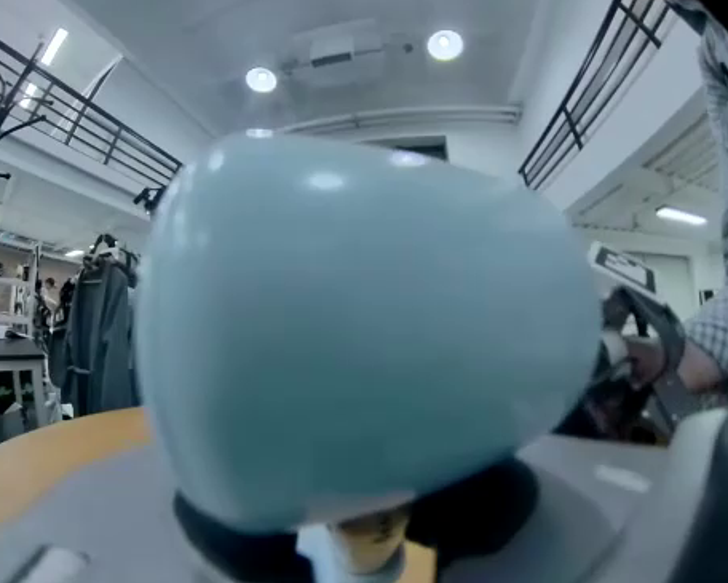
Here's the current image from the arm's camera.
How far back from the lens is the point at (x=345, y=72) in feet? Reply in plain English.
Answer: The depth is 10.2 feet.
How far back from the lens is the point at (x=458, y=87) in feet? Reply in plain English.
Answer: The depth is 10.7 feet.
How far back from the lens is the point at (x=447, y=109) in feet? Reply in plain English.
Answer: The depth is 11.3 feet.
